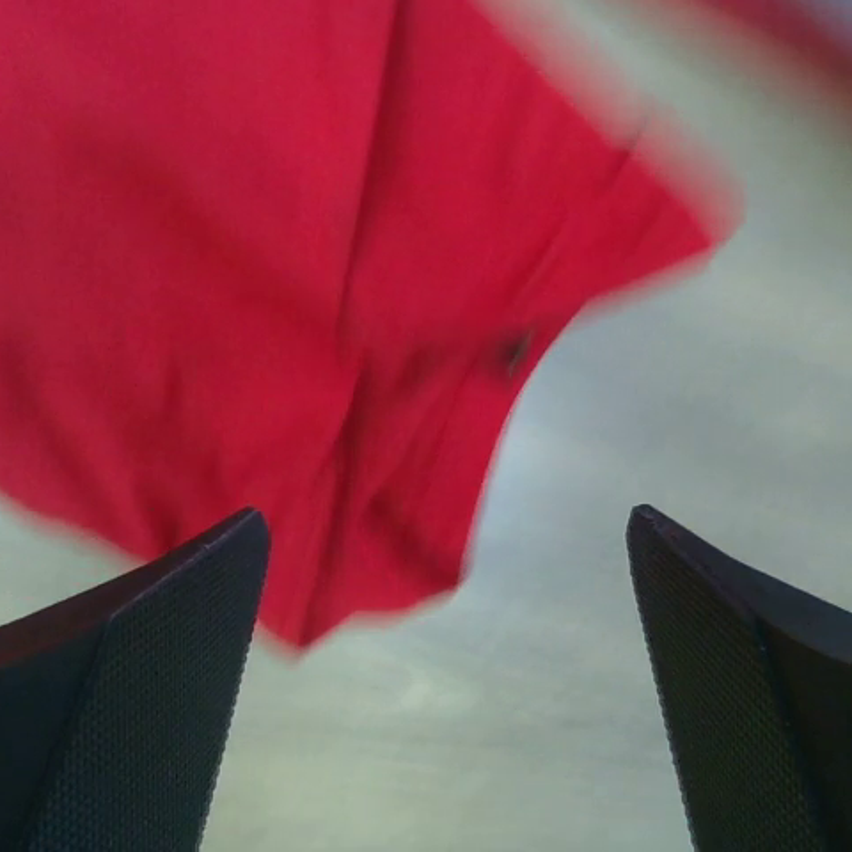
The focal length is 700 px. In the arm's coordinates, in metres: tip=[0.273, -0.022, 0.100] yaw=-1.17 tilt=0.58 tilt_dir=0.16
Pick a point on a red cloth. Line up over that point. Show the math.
Red cloth: pixel (236, 252)
Where the gripper would land: (410, 407)
Gap right in the image ≈ -0.051 m
Gap up in the image ≈ 0.052 m
Image right, in the arm's axes = (cos(yaw), sin(yaw)) = (cos(-1.17), sin(-1.17)) = (0.390, -0.921)
Image up, in the arm's axes = (-sin(yaw), cos(yaw)) = (0.921, 0.390)
Move = gap right · image right + gap up · image up = -0.051 · (0.390, -0.921) + 0.052 · (0.921, 0.390) = (0.028, 0.067) m
Target = tip + move = (0.273, -0.022) + (0.028, 0.067) = (0.301, 0.045) m
Distance to move = √(0.028² + 0.067²) = 0.073 m
Lined up before moving (within 0.02 m)? 0.073 ≥ 0.02, so no
